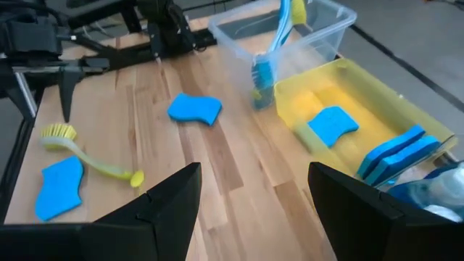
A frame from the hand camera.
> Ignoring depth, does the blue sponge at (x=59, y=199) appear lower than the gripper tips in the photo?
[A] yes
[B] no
[A]
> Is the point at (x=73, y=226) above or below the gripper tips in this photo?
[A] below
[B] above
[A]
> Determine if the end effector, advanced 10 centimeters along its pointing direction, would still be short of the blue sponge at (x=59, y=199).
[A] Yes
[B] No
[A]
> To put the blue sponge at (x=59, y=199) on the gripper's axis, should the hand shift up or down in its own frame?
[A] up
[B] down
[B]
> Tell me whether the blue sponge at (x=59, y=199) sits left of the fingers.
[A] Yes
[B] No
[A]
